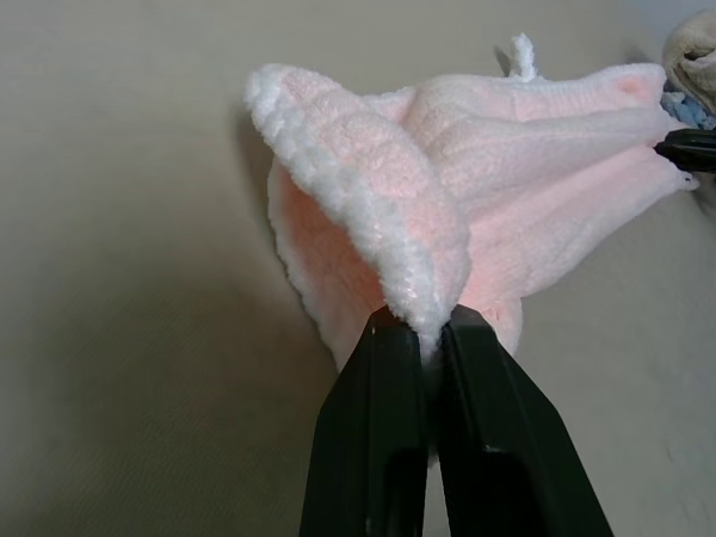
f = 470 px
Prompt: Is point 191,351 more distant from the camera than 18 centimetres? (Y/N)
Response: N

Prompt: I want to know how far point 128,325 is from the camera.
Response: About 11.1 centimetres.

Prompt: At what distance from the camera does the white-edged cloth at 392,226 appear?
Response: Depth: 8.6 centimetres.

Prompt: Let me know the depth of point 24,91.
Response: The depth is 13.1 centimetres.

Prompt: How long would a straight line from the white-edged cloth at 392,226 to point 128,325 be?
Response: Roughly 6.9 centimetres in a straight line.

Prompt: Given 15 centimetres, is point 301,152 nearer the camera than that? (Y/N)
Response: Y

